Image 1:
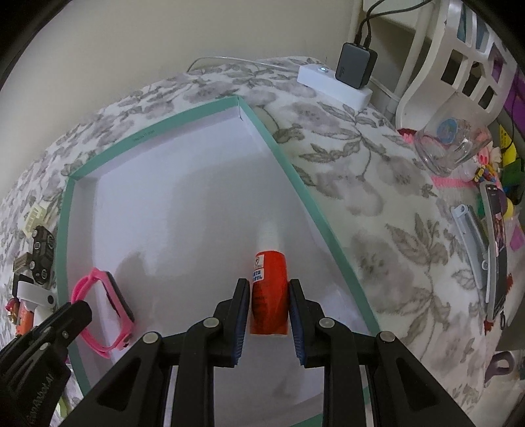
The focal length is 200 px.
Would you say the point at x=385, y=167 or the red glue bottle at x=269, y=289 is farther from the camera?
The point at x=385, y=167.
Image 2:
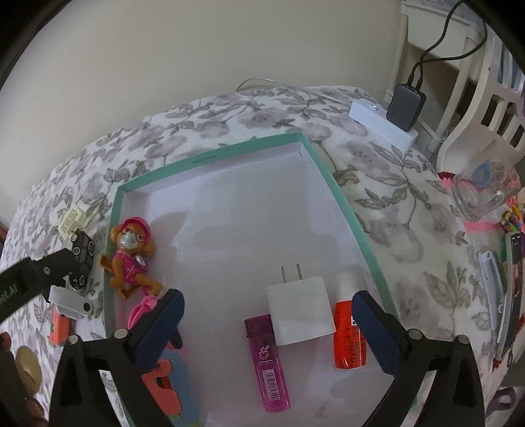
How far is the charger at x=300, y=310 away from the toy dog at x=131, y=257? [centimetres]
15.1 cm.
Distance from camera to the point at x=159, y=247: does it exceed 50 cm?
No.
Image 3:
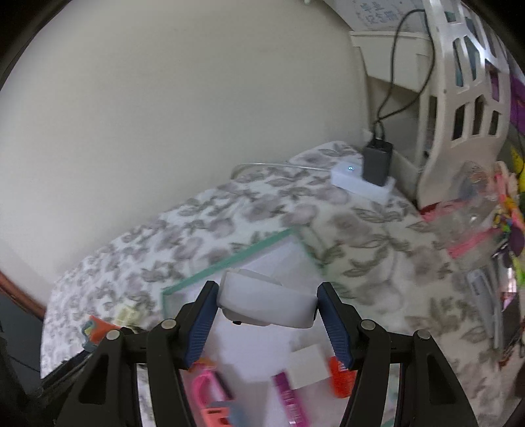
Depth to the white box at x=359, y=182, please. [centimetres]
31.5 cm.
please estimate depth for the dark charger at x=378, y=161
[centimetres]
26.0 cm.
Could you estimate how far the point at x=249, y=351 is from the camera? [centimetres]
22.5 cm.
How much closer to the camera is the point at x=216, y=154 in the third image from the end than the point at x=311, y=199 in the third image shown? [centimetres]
16.7 cm.
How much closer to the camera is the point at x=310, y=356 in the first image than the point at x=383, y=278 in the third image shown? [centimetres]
17.0 cm.
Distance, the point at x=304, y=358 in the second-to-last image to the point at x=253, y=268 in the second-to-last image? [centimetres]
8.8 cm.
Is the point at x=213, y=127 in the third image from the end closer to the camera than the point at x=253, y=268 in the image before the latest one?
No.
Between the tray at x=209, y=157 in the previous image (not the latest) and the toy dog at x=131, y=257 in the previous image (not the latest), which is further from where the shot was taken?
The tray.
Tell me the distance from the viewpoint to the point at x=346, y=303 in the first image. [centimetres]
13.1 cm.
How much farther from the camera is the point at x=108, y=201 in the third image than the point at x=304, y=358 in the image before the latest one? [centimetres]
30.3 cm.
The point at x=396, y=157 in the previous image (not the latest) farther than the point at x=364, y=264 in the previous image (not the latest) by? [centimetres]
7.9 cm.
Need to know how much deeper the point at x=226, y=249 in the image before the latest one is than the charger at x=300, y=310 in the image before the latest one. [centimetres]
5.2 cm.
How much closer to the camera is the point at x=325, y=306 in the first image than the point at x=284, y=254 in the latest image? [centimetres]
16.6 cm.
